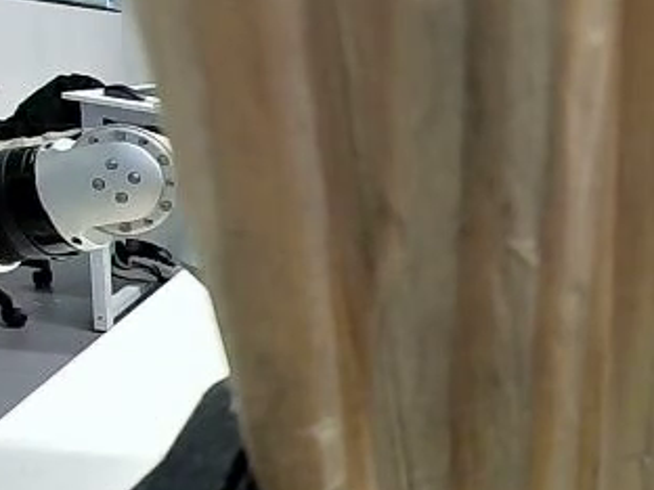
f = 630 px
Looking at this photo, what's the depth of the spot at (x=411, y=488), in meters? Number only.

0.060

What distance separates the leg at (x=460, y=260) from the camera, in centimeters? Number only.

5.5

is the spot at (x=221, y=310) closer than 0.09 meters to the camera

yes

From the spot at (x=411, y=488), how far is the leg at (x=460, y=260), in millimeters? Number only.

23

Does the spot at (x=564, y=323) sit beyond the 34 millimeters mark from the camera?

yes

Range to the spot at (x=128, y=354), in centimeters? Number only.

59.0

